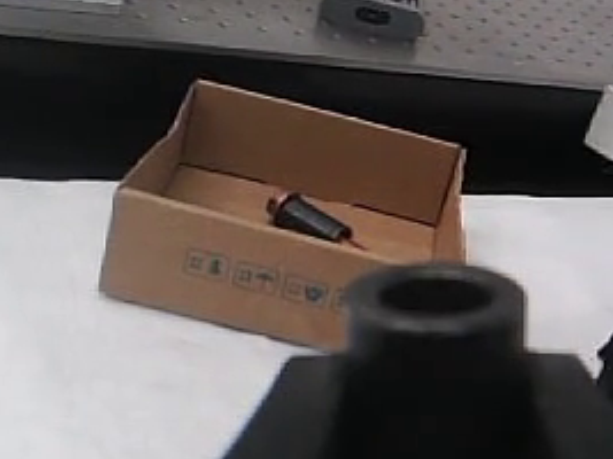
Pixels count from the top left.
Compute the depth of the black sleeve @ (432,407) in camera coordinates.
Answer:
103 mm
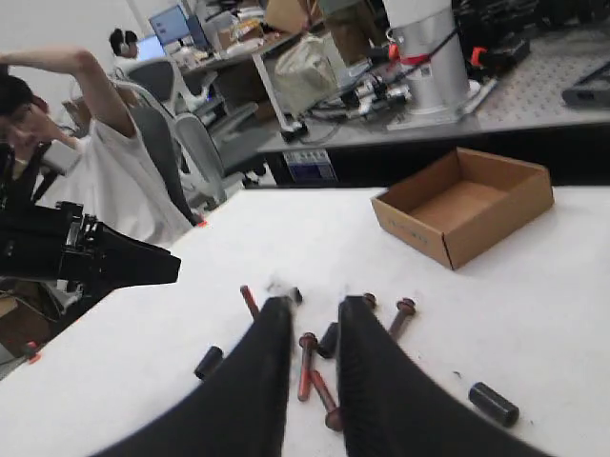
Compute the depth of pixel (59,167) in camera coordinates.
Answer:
385 mm
